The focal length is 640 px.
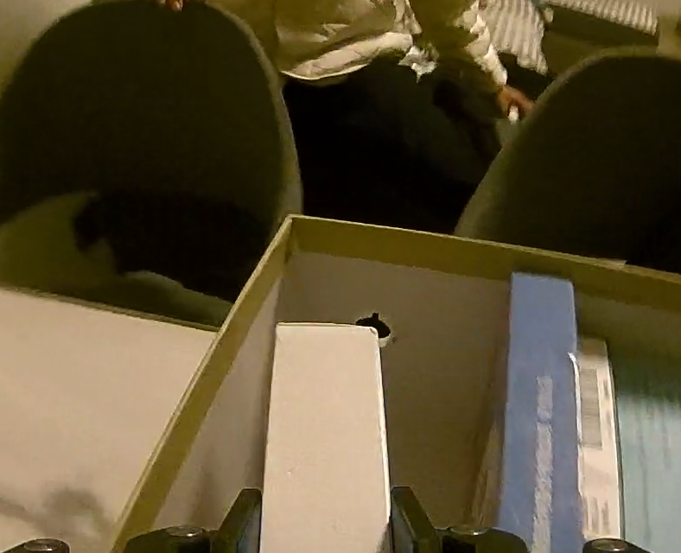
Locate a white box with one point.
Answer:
(325, 445)

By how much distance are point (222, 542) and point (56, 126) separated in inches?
26.72

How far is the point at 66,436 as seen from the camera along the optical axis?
0.27 meters

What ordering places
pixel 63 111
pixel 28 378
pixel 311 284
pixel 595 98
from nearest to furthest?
pixel 311 284
pixel 28 378
pixel 595 98
pixel 63 111

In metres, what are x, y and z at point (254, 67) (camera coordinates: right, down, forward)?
(-0.083, -0.208, 0.615)

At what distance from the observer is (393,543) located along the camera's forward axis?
0.11 metres

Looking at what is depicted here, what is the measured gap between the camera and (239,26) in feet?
2.03

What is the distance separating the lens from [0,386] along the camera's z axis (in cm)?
28.7

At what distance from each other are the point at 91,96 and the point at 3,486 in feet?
1.71

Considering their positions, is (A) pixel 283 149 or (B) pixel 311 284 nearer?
(B) pixel 311 284

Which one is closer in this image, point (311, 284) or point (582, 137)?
point (311, 284)

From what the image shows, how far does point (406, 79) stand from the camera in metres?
0.86

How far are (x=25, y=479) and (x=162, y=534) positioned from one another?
0.20 meters

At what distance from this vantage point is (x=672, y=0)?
3.64 metres

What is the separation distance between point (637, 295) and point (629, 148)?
41.9 cm

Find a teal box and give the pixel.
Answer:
(662,462)

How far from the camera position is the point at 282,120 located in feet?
2.03

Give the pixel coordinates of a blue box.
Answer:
[541,436]

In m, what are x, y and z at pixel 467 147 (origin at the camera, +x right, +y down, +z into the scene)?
(0.156, -0.160, 0.778)

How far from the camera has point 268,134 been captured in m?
0.61
